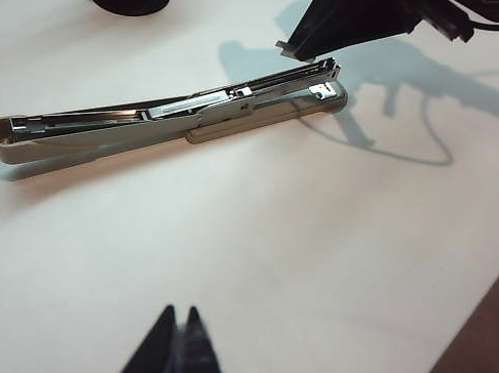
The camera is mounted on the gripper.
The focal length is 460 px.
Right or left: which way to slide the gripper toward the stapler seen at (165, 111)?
left
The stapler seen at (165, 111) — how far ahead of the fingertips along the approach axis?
25.6 cm
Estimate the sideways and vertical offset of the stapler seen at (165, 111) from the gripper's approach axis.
left 3.9 cm and down 7.5 cm
